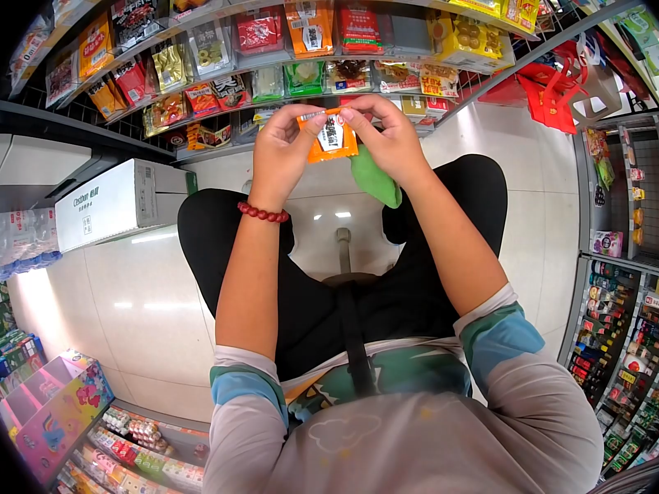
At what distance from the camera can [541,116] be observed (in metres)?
0.526

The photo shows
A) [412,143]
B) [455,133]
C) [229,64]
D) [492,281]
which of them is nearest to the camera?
[412,143]

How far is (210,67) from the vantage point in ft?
1.163

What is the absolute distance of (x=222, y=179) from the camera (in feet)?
2.949

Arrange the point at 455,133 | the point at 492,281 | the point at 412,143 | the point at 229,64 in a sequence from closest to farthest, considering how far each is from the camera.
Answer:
the point at 412,143, the point at 492,281, the point at 229,64, the point at 455,133

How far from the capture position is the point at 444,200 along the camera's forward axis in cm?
30.1

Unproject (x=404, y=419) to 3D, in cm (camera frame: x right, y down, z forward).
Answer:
(8.7, 21.1, 24.5)

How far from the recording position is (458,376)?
14.14 inches

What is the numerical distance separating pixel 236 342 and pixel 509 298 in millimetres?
395

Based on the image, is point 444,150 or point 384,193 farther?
point 444,150

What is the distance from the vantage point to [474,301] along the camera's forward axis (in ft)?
1.074

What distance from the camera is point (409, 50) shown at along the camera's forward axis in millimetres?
338

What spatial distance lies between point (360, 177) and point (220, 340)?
0.311 metres

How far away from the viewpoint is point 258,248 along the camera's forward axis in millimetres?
307

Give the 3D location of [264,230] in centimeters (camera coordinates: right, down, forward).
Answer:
(-8.0, -2.0, 30.5)

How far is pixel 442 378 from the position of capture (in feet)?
1.123

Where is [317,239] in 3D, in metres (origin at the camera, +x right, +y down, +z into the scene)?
(-0.044, -0.026, 0.907)

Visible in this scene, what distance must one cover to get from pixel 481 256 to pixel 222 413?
1.313 ft

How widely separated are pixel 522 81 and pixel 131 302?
1.842 metres

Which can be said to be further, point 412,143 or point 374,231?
point 374,231

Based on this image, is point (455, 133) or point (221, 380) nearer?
point (221, 380)

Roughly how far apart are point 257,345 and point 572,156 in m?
1.764

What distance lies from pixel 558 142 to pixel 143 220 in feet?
6.121
